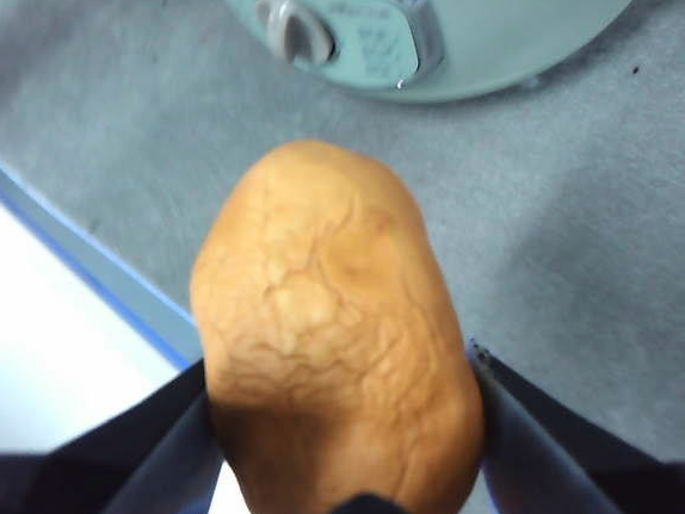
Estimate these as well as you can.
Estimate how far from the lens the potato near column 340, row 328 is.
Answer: It's about 8.9 cm away.
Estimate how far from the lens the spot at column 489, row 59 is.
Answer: It's about 25.1 cm away.
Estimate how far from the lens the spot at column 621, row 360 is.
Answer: It's about 26.2 cm away.
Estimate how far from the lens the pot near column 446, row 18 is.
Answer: It's about 22.2 cm away.
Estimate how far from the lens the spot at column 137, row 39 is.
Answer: It's about 37.4 cm away.
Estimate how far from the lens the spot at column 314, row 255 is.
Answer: It's about 9.4 cm away.
